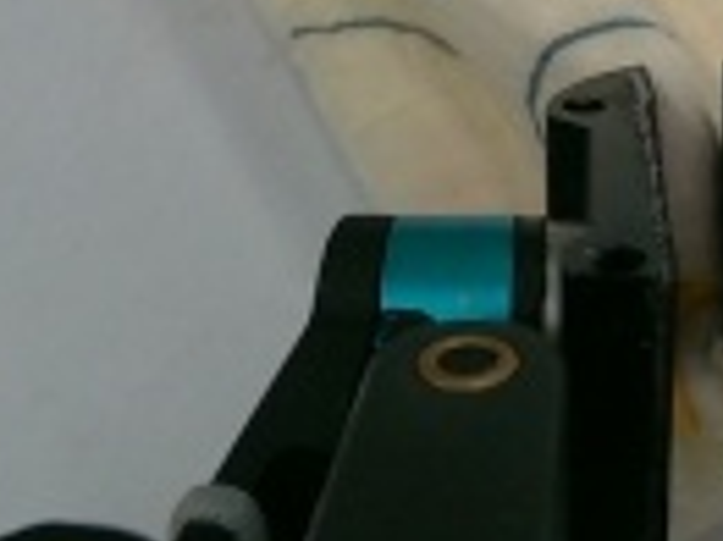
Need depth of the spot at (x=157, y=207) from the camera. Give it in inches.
6.5
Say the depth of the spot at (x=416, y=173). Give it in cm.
13.8
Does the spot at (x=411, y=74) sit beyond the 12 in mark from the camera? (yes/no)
No
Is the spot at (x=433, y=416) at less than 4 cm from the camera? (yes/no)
No
